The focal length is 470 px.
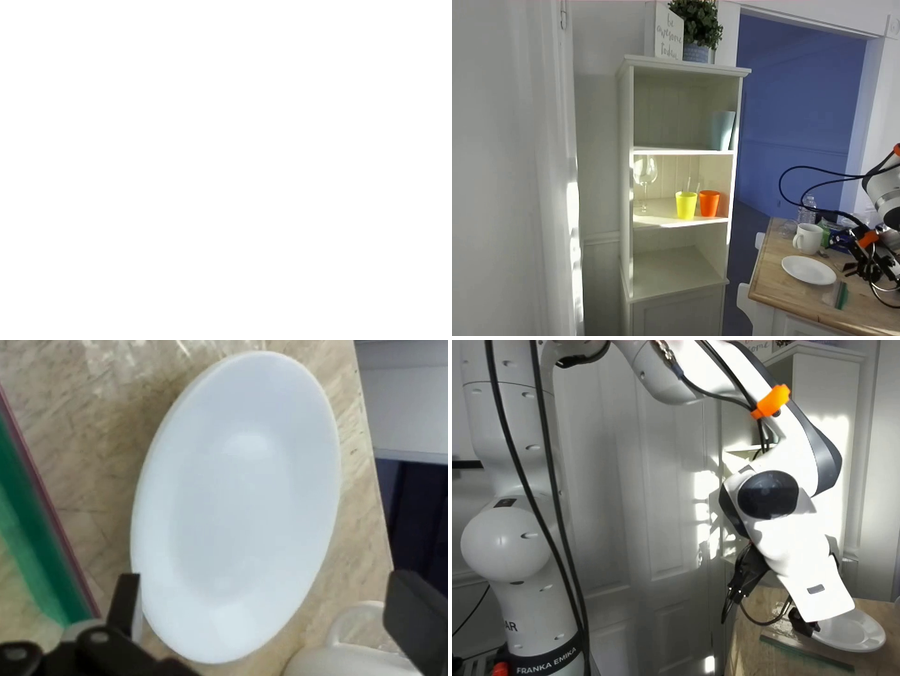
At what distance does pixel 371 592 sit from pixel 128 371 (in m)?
0.352

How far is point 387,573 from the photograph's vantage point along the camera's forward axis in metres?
0.492

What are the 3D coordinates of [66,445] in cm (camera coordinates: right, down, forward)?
(-6.8, -2.7, 19.9)

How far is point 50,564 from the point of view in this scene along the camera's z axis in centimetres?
20.0

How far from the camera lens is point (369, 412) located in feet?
2.189

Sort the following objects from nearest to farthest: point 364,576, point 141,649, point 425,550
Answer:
point 141,649 → point 364,576 → point 425,550

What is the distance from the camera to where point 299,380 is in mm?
269

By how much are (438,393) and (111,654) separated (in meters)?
0.610

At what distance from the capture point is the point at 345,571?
42.2 cm

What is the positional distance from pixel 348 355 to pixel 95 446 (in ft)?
0.707

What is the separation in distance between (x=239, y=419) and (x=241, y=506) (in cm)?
5.2

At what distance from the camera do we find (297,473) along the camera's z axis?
30.9 cm

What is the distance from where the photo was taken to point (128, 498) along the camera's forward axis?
0.751 feet

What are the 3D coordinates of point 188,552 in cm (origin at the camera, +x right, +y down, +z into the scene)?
(-2.0, 2.5, 25.7)

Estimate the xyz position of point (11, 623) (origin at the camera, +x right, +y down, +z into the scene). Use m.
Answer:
(-0.092, 0.050, 0.194)

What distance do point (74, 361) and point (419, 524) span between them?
254.3 cm

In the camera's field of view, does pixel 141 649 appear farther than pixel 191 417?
No

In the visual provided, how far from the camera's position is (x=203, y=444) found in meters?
0.244

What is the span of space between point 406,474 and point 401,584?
8.294ft

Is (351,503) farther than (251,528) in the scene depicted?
Yes

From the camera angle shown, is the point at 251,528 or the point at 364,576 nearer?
the point at 251,528

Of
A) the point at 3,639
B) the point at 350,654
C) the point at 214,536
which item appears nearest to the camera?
the point at 3,639

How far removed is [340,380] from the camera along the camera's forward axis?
34.8cm
